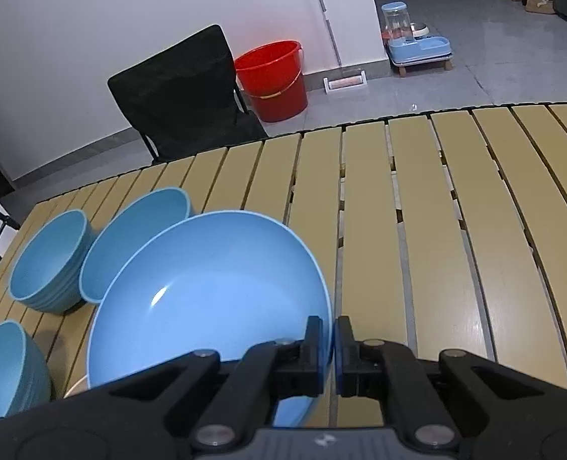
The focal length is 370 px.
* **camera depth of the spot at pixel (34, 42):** 164cm
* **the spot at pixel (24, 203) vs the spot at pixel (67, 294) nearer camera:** The spot at pixel (67, 294)
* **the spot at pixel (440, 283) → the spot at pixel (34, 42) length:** 241cm
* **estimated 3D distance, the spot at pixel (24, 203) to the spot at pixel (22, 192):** 32cm
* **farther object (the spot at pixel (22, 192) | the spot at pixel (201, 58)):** The spot at pixel (22, 192)
